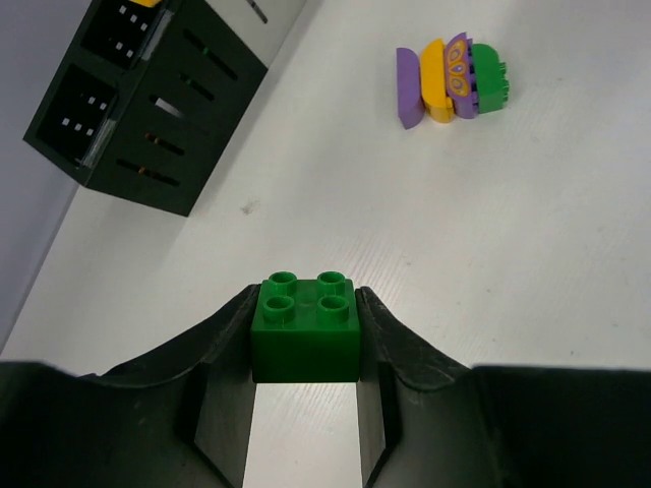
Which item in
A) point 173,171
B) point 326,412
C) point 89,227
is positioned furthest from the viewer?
point 89,227

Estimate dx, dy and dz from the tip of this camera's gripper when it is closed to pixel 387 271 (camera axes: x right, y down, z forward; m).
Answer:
(0.064, 0.002, 0.206)

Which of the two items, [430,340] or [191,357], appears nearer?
[191,357]

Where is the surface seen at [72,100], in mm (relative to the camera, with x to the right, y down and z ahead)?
(-238, -144, 375)

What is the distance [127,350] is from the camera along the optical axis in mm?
458

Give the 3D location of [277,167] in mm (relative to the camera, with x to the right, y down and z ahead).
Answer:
(-46, -86, 413)

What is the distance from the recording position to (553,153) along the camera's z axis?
316 mm

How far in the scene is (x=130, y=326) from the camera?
46.1 centimetres

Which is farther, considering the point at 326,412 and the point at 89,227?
the point at 89,227

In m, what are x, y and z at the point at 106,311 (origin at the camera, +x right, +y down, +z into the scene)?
(-0.261, 0.074, 0.479)

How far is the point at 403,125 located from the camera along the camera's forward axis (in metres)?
0.367

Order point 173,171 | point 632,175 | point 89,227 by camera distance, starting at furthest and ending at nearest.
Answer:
1. point 89,227
2. point 173,171
3. point 632,175

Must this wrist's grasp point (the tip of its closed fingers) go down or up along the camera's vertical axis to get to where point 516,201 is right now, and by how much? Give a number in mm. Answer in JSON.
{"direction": "up", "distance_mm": 57}

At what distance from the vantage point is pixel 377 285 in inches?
14.07

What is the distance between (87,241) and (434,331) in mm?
438

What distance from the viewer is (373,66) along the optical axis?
1.266ft

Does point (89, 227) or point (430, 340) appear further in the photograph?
point (89, 227)

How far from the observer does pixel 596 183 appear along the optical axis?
30.3 centimetres

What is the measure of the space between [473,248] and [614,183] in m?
0.113

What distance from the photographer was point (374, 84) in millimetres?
383

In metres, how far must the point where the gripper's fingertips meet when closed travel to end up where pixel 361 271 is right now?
0.219

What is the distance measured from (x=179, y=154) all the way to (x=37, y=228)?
0.985 ft

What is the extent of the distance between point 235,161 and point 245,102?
2.54 inches

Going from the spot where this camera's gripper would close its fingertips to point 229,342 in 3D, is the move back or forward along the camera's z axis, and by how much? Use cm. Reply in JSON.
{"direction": "back", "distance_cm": 5.5}

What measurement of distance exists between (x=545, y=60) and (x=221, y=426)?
37.5 centimetres

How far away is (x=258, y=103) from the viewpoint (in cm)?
43.2

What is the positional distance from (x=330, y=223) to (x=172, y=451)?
32.6 cm
